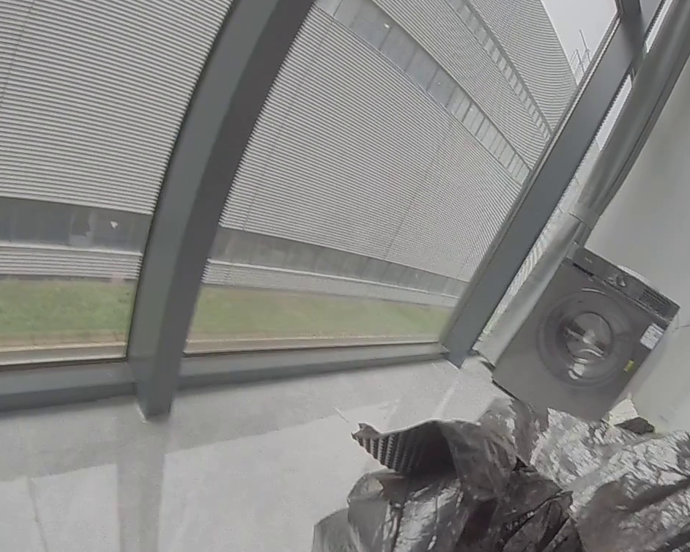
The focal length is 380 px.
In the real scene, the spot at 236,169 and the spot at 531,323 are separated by 1.566 m, point to point.
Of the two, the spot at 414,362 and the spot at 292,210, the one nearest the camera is the spot at 292,210.
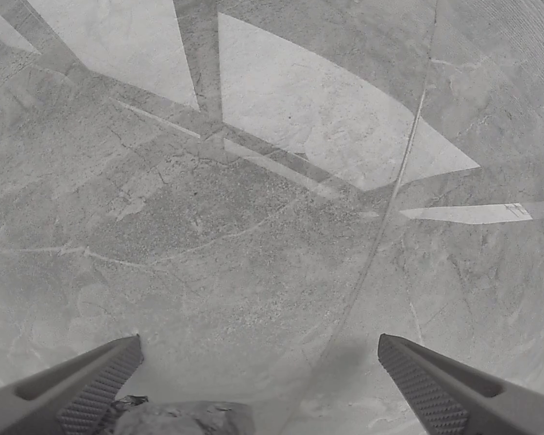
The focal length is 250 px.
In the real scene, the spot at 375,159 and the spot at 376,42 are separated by 0.059 m, point to point.
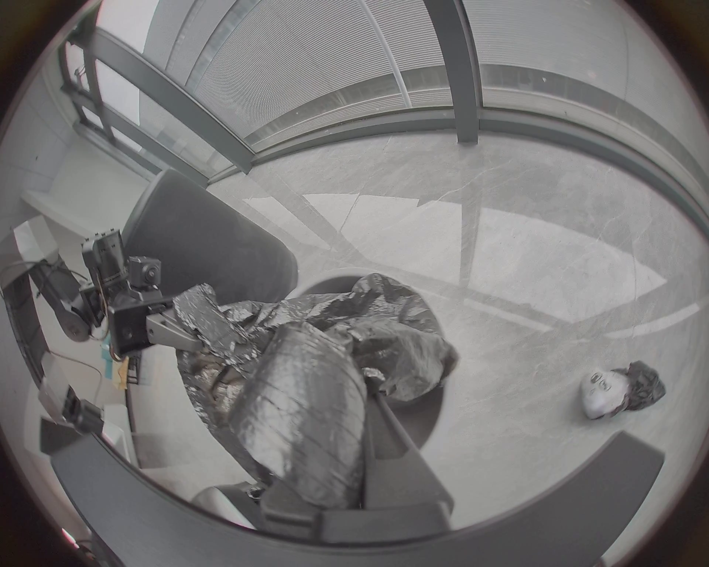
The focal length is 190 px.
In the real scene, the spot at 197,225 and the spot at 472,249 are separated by 0.566 m, point to point.
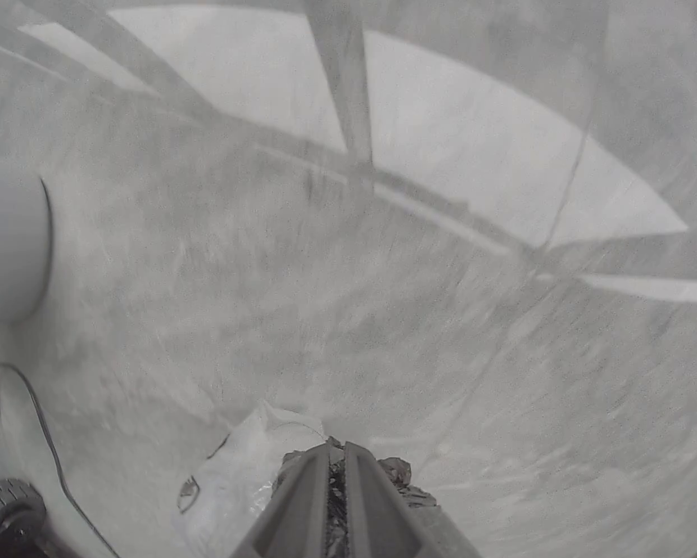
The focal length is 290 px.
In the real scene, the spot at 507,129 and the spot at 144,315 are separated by 0.320 m, point to point.
